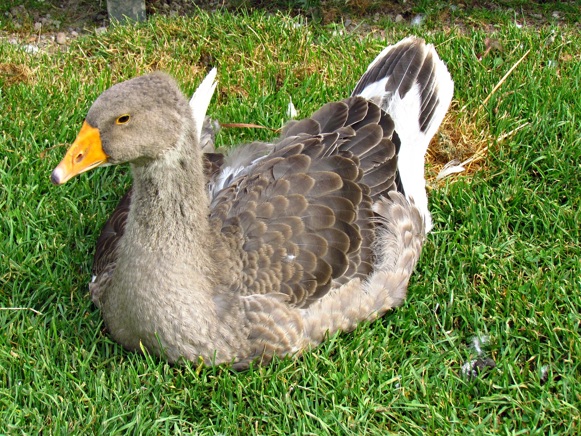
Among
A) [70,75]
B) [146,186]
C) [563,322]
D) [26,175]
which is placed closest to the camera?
[146,186]

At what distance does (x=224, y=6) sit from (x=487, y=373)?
4683 mm

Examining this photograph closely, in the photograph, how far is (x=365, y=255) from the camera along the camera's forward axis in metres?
3.47

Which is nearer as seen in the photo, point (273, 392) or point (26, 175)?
point (273, 392)

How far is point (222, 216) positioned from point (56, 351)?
3.97 ft

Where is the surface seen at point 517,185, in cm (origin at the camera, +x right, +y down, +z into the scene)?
(170, -24, 428)

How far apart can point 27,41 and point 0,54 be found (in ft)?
1.93

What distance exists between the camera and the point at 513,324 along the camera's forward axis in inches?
137

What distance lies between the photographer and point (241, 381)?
3.09m

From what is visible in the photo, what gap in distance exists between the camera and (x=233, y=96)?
201 inches

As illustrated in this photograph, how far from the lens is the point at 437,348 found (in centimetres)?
337

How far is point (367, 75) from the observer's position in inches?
176

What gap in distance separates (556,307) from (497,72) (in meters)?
2.56

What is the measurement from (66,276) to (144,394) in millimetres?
1118

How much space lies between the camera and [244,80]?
17.3 feet

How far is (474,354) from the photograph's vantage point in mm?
3359

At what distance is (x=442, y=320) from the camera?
3.56 meters

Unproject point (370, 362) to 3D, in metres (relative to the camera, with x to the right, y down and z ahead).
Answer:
(0.45, 0.81, 3.22)

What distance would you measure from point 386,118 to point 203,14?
9.28 ft

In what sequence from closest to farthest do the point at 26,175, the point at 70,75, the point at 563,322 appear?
the point at 563,322 < the point at 26,175 < the point at 70,75

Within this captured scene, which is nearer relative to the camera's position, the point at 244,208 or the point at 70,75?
the point at 244,208

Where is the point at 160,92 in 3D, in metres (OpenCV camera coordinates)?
(-0.64, -0.61, 2.79)

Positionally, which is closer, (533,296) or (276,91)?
(533,296)
